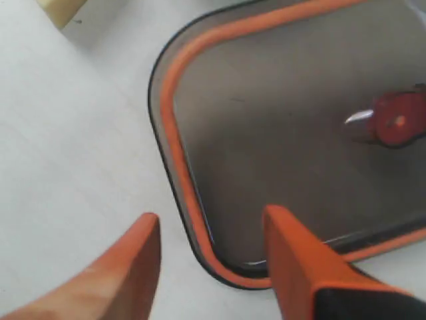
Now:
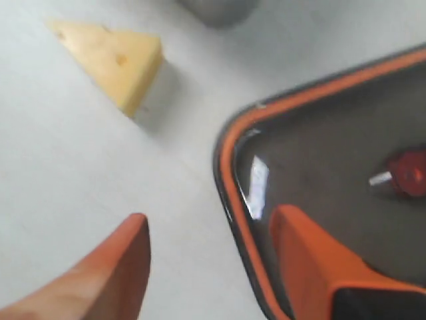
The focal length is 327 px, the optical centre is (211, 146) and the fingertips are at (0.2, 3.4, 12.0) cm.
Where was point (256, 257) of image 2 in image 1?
[194, 207]
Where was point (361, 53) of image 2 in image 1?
out of view
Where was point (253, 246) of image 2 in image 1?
[192, 198]
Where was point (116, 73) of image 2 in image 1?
out of view
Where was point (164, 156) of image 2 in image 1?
[97, 78]
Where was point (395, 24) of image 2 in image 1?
out of view
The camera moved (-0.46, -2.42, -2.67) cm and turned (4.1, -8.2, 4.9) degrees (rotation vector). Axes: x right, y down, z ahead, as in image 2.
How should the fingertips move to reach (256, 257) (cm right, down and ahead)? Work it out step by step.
Same point in image 1: (194, 207)
Lens distortion: small
Corrected for the turn = (194, 207) rotated by (-4.1, 8.2, -4.9) degrees = (247, 231)
Shift in y = 231 - 257 = -26 px
Pixels from centre = 231 - 146 = 85 px
Depth = (focal length * move down - pixels from centre * move ahead) / shift = (327 * (-2.42) - 85 * (-2.67)) / (-26) = (-791.34 - (-226.95)) / (-26) = -564.39 / (-26) = 21.7 cm
Right of the camera = (x - centre x) * depth / focal length = (256 - 211) * 21.7 / 327 = 3.0 cm
Down from the camera = (y - centre y) * depth / focal length = (257 - 146) * 21.7 / 327 = 7.4 cm
From the fingertips = (right, down, depth) - fingertips = (3.0, 7.4, 21.7) - (0.2, 3.4, 12.0) = (2.8, 4.0, 9.7) cm
Between the fingers? no
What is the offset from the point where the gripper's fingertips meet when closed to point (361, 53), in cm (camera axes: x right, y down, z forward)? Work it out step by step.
Same point in image 1: out of view, so can't triangulate
Depth by eye ~ 24.0 cm
Right of the camera ~ 10.9 cm
Down from the camera ~ -6.7 cm
From the fingertips = (right, down, depth) - fingertips = (10.9, -6.7, 24.0) - (0.2, 3.4, 12.0) = (10.7, -10.1, 12.0) cm
Between the fingers? no
